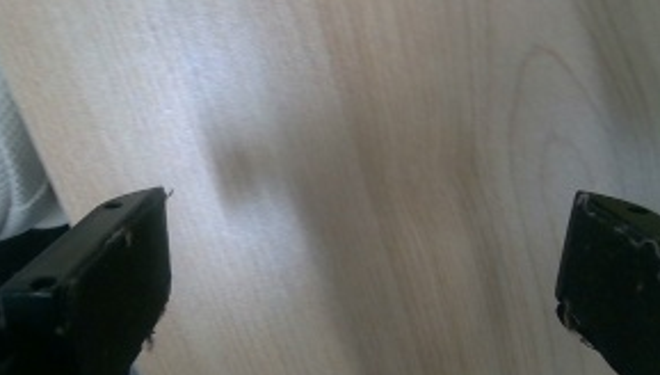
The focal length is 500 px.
What's the extra depth of the spot at pixel column 652, row 131 beyond the spot at pixel column 12, row 314? [millimetres]

61

Compute the depth of the spot at pixel column 654, row 62 in camera coordinates. [millimetres]

117

Could you estimate how far the spot at pixel column 455, row 46 is from the camera? [millimetres]

118

How far off is the spot at pixel column 263, row 337 from whoever took this picture? [millimetres]

139

Tell me how far into the scene the spot at pixel column 304, row 21 sits, measured from the camera. [millimetres]

117

What depth does the camera see the spot at pixel column 3, row 10 at? [millimetres]

119

From the spot at pixel column 304, row 21, how far is the spot at pixel column 654, row 62? [millimetres]

82

